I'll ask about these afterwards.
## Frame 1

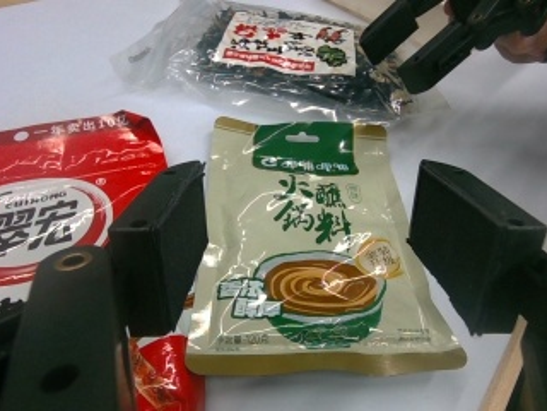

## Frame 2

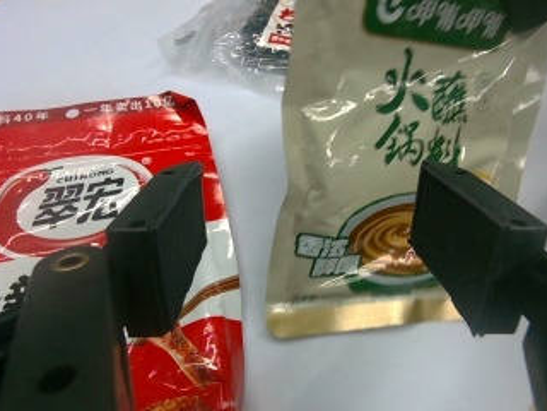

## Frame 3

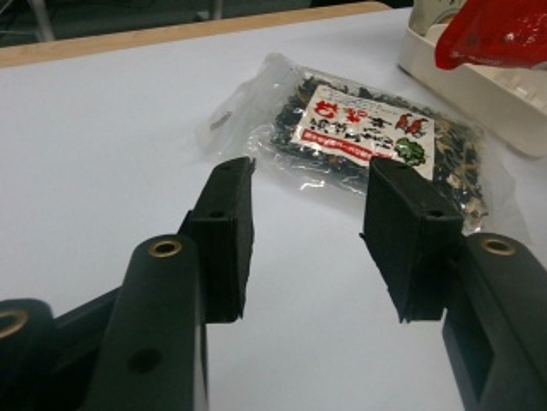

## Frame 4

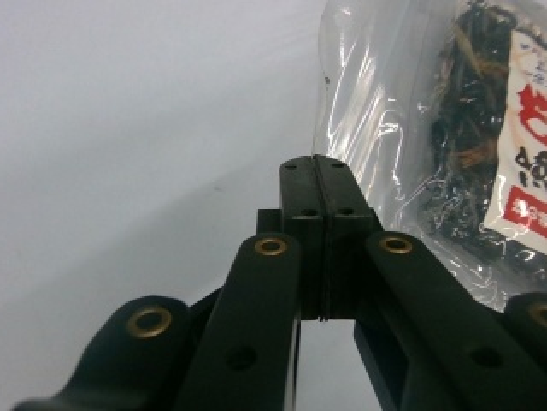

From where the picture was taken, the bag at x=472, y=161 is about 5.3 inches away.
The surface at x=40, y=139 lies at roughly 4.9 inches from the camera.
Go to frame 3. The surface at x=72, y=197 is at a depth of 10.4 inches.
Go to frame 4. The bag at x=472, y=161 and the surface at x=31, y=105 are 6.2 inches apart.
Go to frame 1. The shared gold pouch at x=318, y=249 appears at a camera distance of 8.2 inches.
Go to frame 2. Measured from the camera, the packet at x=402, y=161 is 6.4 inches away.
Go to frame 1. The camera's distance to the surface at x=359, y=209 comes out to 9.1 inches.
